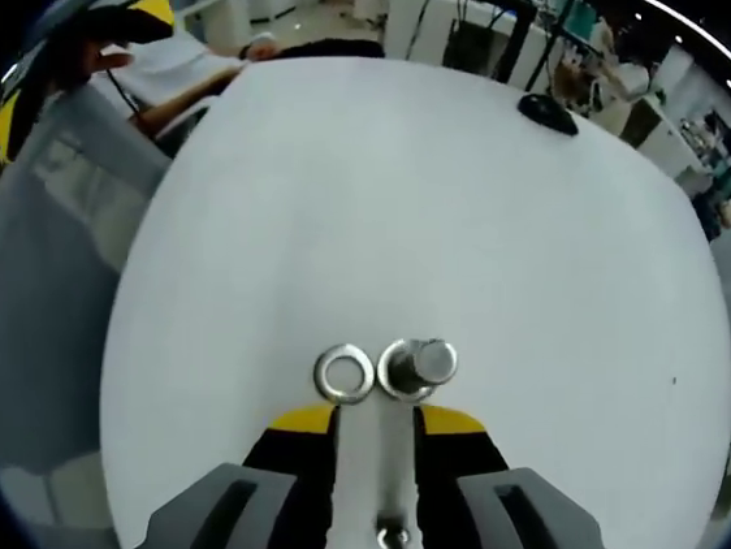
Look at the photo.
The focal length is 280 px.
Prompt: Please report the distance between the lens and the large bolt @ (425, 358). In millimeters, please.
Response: Approx. 95 millimeters.

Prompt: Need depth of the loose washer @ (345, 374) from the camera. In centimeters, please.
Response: Approx. 15.3 centimeters.

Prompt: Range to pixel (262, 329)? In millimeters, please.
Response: Approx. 161 millimeters.

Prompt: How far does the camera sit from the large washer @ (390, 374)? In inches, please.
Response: Approx. 5.5 inches.

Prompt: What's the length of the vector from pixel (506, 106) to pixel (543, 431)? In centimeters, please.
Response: Approx. 39.3 centimeters.

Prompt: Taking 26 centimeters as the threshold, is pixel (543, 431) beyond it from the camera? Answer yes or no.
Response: No.

